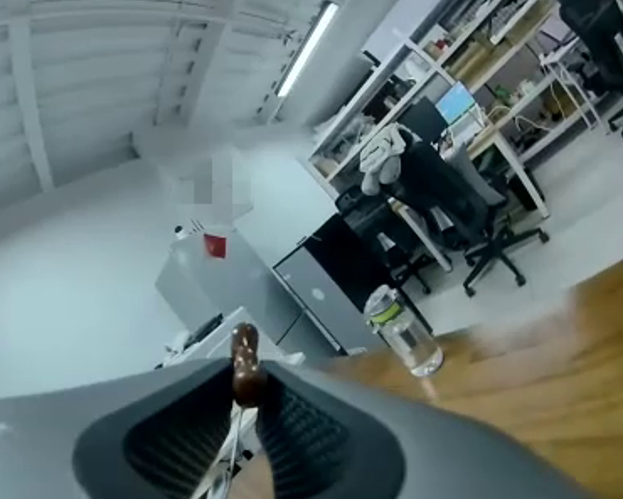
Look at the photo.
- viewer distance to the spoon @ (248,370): 0.09 meters
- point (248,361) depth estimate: 0.10 meters
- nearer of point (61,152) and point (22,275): point (22,275)
